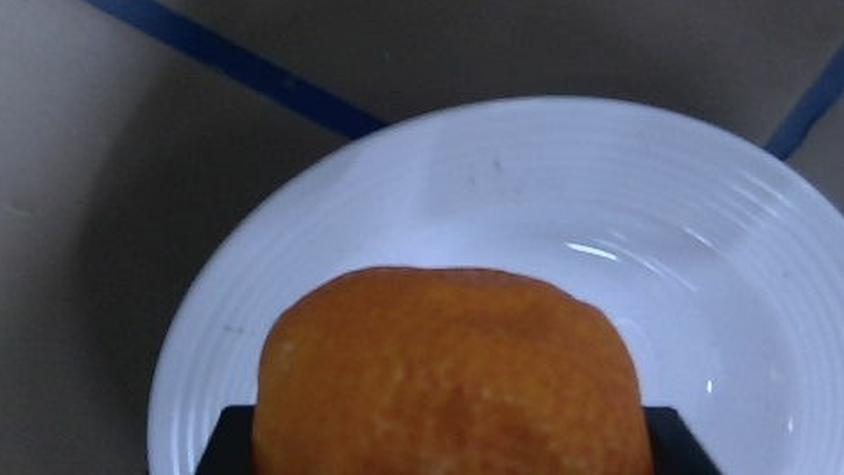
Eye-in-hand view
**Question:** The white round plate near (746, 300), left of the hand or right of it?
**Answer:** right

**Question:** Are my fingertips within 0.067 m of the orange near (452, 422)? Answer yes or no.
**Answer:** yes

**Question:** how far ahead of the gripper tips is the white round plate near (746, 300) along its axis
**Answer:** 82 mm

